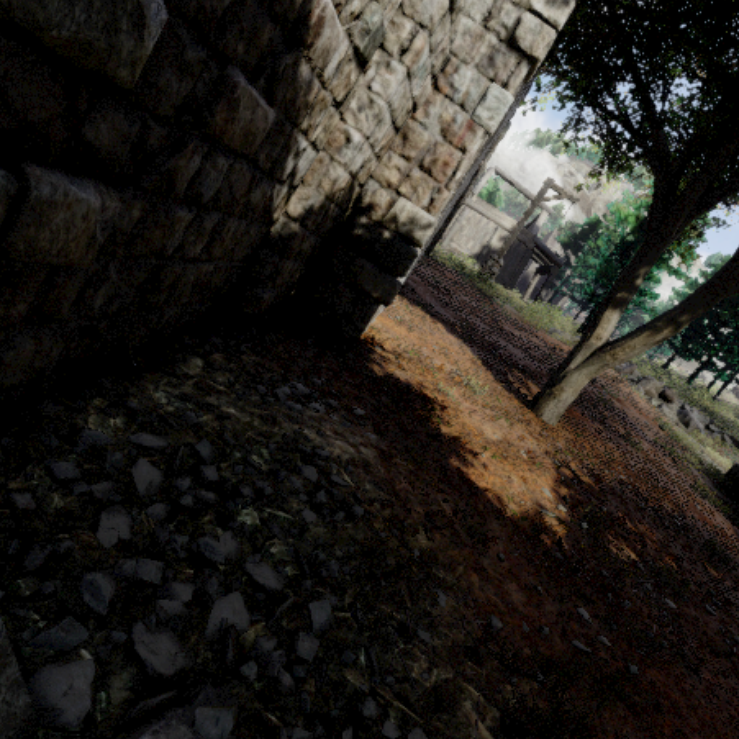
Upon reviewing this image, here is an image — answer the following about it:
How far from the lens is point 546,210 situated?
3618 cm

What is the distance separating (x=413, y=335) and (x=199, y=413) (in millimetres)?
5741

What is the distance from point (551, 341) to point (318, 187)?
1303 cm

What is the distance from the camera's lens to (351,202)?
636cm

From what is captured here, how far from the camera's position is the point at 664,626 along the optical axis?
15.6 feet

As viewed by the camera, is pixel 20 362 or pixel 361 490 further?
pixel 361 490

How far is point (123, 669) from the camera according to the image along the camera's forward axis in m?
2.12

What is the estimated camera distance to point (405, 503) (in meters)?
4.20

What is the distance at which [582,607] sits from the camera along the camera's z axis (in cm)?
435

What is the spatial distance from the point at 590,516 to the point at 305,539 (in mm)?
4002

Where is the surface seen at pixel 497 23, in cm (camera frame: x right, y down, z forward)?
(148, -397, 607)

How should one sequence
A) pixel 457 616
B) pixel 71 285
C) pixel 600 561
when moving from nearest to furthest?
pixel 71 285
pixel 457 616
pixel 600 561

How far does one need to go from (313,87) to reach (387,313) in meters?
5.49

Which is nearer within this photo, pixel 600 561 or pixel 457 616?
pixel 457 616

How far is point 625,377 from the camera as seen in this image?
702 inches

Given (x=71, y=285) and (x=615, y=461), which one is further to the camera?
(x=615, y=461)

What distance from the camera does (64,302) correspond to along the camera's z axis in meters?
2.78

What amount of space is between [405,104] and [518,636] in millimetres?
5269

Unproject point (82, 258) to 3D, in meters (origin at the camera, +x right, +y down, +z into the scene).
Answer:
(-1.37, -0.53, 2.56)

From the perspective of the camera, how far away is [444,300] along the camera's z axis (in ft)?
44.0

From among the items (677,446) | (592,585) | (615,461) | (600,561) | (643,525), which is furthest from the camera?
(677,446)

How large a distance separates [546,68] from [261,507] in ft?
30.1

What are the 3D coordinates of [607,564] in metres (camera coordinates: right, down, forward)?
(2.47, 2.03, 5.33)
